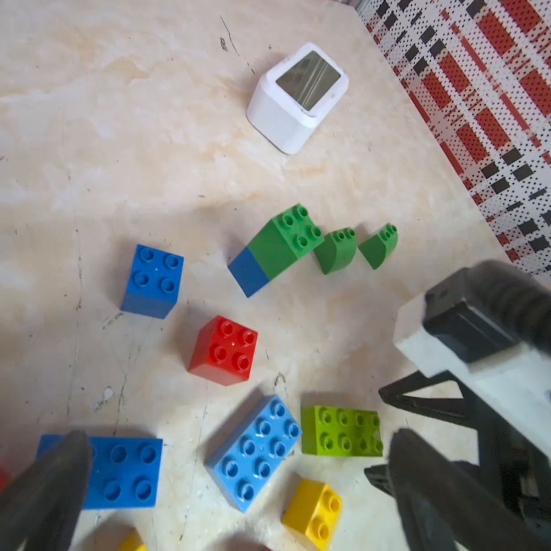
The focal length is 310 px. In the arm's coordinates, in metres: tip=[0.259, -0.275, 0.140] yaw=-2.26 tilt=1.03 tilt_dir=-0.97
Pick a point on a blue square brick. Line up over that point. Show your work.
Blue square brick: at (156, 272)
Going straight down, the gripper lands at: (162, 449)
Gap right in the image ≈ -0.020 m
Gap up in the image ≈ 0.094 m
Image right, in the arm's axes = (cos(yaw), sin(yaw)) = (cos(-2.26), sin(-2.26)) = (-0.636, -0.772)
Image up, in the arm's axes = (-sin(yaw), cos(yaw)) = (0.772, -0.636)
Move = gap right · image right + gap up · image up = -0.020 · (-0.636, -0.772) + 0.094 · (0.772, -0.636) = (0.085, -0.044) m
Target = tip + move = (0.259, -0.275) + (0.085, -0.044) = (0.344, -0.319) m
Length of the move = √(0.085² + (-0.044)²) = 0.096 m
Lined up to begin with (within 0.02 m)? 0.096 ≥ 0.02, so no
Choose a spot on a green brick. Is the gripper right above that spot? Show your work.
Green brick: at (340, 433)
Going straight down, the gripper lands at: (162, 449)
Gap right in the image ≈ 0.134 m
Gap up in the image ≈ 0.011 m
Image right, in the arm's axes = (cos(yaw), sin(yaw)) = (cos(-2.26), sin(-2.26)) = (-0.636, -0.772)
Image up, in the arm's axes = (-sin(yaw), cos(yaw)) = (0.772, -0.636)
Move = gap right · image right + gap up · image up = 0.134 · (-0.636, -0.772) + 0.011 · (0.772, -0.636) = (-0.077, -0.110) m
Target = tip + move = (0.259, -0.275) + (-0.077, -0.110) = (0.182, -0.385) m
Length of the move = √((-0.077)² + (-0.110)²) = 0.134 m
Lined up (within 0.02 m)? 0.134 ≥ 0.02, so no
